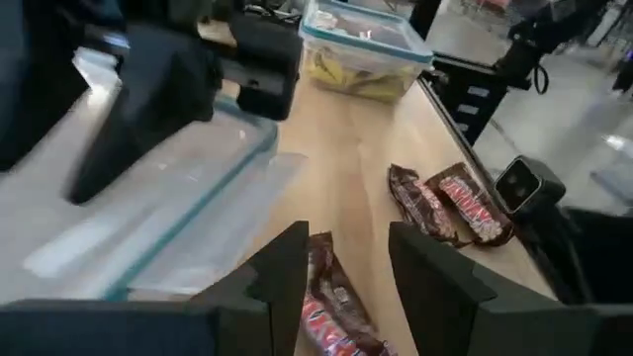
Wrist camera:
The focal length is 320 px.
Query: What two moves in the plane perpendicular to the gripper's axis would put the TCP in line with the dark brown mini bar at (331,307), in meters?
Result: left by 0.003 m, then down by 0.067 m
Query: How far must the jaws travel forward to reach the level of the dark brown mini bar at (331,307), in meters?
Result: about 0.042 m
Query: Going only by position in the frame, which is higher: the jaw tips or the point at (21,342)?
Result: the jaw tips
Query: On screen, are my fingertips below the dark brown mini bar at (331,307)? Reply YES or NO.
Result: NO
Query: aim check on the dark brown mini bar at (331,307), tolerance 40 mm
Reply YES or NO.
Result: NO
